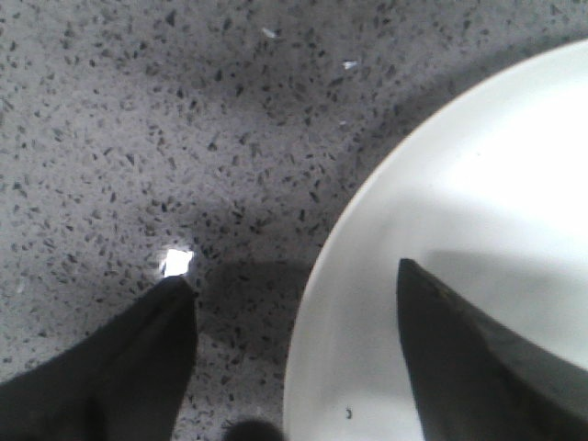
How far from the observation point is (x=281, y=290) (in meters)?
0.129

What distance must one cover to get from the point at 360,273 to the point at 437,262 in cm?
2.2

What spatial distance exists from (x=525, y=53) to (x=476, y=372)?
88 mm

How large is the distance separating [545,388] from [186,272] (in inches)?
3.67

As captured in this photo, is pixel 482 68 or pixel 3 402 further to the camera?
pixel 482 68

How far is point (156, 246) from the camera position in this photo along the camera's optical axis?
0.130m

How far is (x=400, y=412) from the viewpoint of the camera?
0.128m

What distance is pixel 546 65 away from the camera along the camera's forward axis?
107 millimetres

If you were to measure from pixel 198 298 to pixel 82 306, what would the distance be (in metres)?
0.034

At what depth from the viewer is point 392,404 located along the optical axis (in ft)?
0.420

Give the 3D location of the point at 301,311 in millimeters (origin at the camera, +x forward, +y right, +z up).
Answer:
(121, 2, -30)

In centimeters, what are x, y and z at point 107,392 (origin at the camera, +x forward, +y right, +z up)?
(7.1, -2.9, -3.0)

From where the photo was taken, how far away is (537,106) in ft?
0.373

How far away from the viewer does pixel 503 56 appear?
0.124 metres

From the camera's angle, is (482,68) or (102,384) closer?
(102,384)

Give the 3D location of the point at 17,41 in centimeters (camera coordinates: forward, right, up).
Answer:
(12.9, -7.9, 4.5)

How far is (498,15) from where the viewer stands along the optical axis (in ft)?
0.406

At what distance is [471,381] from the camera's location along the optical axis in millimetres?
83

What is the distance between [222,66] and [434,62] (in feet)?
0.193

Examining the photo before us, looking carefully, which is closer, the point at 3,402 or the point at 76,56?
the point at 3,402

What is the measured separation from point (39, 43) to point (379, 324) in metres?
0.125
